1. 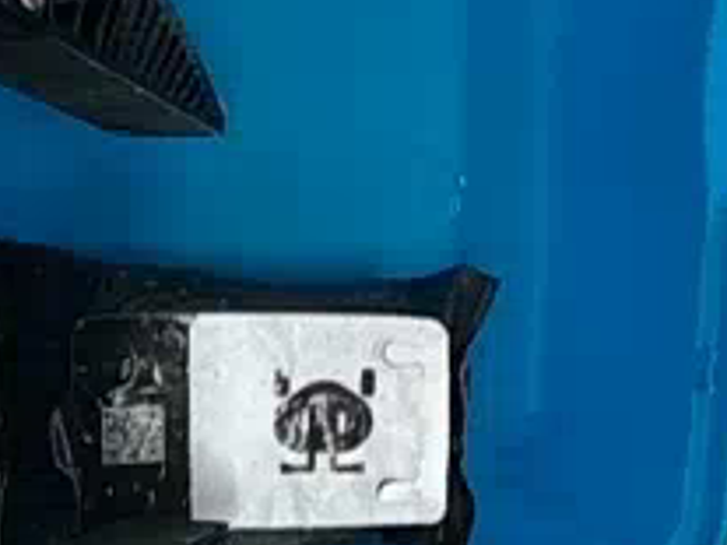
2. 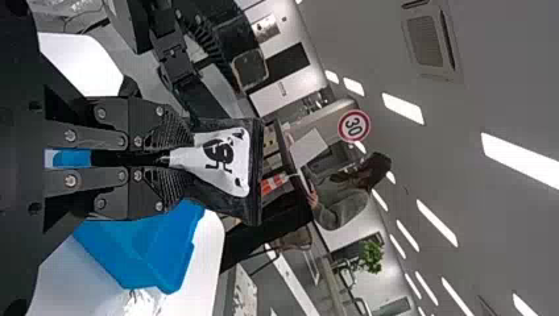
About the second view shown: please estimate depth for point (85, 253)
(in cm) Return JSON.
{"estimate_cm": 37}
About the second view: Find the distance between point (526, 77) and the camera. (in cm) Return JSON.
{"estimate_cm": 205}
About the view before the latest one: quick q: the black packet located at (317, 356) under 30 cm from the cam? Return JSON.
{"estimate": true}
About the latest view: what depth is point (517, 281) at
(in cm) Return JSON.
{"estimate_cm": 336}
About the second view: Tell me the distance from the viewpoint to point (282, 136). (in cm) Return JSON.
{"estimate_cm": 229}
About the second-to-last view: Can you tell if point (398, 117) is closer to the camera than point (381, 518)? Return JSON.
{"estimate": false}
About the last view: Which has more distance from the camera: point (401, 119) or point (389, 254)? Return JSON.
{"estimate": "point (389, 254)"}
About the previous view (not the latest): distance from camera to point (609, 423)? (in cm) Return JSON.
{"estimate_cm": 24}
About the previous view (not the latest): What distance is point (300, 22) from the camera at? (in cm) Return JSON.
{"estimate_cm": 23}
